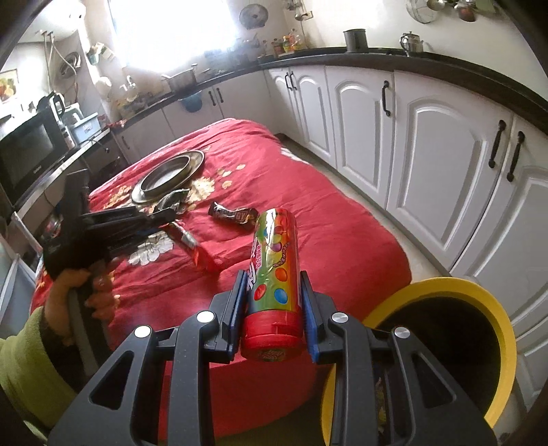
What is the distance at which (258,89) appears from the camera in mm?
1397

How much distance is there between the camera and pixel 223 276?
0.22 m

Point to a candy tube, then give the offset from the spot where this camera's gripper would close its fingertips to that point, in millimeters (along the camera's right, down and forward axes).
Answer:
(274,271), offset (0, -14, -28)

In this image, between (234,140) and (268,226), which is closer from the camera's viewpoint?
(268,226)

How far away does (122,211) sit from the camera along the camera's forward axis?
16.8 cm

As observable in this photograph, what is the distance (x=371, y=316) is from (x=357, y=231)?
0.10m

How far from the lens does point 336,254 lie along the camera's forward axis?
20.9 centimetres

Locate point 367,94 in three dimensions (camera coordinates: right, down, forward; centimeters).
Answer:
(34.5, -47.3, 59.9)

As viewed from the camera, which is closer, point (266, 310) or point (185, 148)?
point (266, 310)

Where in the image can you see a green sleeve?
(24, 360)

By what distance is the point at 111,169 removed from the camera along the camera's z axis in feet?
3.76

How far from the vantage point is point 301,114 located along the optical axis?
1.19m

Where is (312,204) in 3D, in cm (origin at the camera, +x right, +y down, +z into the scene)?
(5.1, -2.6, 26.3)

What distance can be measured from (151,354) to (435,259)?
88.8cm

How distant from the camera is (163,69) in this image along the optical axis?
52.30 inches

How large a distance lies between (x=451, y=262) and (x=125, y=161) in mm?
1997

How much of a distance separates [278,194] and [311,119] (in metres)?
1.03

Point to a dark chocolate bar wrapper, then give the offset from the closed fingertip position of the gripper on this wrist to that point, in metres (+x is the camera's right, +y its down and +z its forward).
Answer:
[232, 214], offset (-0.054, -0.051, 0.148)

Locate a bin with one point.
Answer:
(479, 291)

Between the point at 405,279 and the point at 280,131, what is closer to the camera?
the point at 405,279

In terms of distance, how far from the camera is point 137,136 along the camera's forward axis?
50.12 inches
